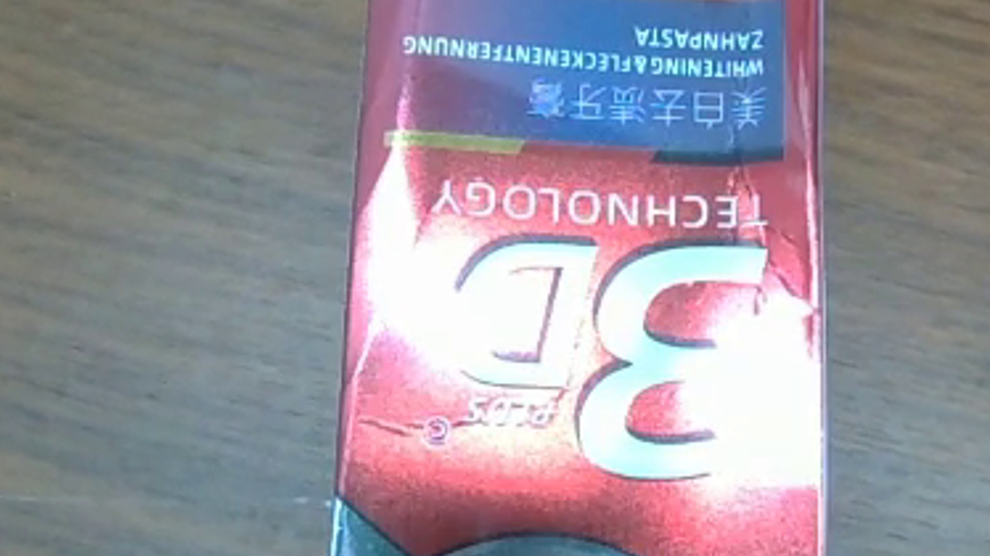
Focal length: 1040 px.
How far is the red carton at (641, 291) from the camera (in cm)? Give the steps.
Physical size ≈ 5.4 cm
Opposite edges: (350, 286), (822, 295)
Apparent size = √((822 − 350)² + (295 − 286)²) = 472 px
Depth = focal length × physical size / apparent size = 1040 × 5.4 / 472 = 11.9 cm
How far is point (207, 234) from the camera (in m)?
0.158
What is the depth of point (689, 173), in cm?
12.0
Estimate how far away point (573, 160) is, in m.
0.119
